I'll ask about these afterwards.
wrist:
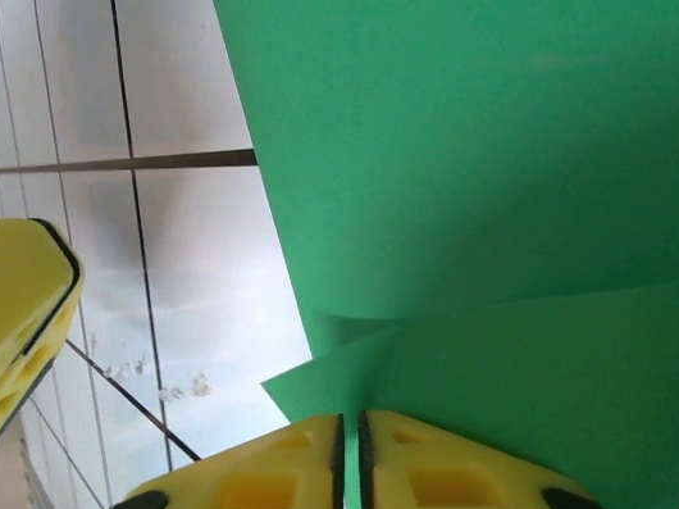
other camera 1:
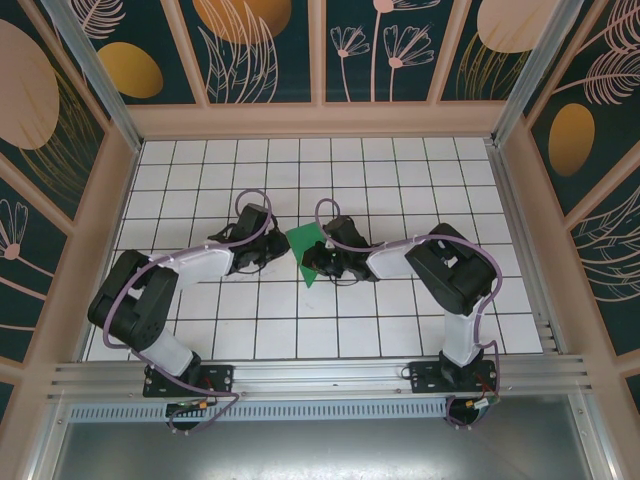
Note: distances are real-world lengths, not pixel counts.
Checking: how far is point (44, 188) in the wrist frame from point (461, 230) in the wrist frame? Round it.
About 28 centimetres
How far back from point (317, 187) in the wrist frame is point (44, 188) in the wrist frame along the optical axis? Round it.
About 18 centimetres
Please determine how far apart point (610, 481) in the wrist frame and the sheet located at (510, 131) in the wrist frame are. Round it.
About 5 centimetres
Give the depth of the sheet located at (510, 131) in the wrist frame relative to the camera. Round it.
About 7 centimetres
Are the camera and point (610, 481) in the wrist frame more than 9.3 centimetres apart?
Nope
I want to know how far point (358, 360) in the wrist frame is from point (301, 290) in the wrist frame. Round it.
About 2 centimetres
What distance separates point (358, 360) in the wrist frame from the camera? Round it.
About 10 centimetres
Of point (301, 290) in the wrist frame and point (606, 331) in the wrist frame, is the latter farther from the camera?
Nope
